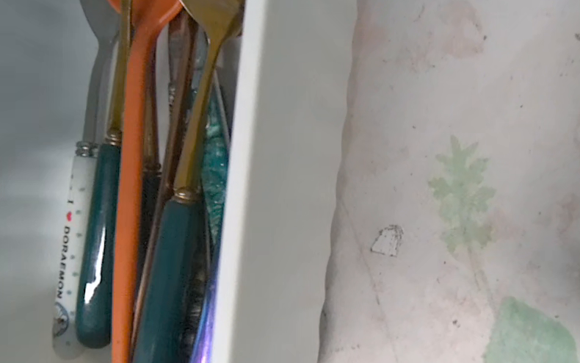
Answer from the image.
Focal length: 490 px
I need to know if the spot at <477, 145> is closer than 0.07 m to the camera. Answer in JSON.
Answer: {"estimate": false}
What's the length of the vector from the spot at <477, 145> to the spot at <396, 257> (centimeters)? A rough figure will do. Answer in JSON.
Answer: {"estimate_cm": 5}
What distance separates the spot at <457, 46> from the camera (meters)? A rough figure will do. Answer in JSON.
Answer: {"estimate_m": 0.16}
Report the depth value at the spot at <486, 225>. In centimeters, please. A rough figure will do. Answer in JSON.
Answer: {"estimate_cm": 15}
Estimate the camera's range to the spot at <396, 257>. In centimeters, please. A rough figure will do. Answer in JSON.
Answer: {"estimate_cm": 17}
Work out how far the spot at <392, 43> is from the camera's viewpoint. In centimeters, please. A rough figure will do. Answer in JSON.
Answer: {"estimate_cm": 17}
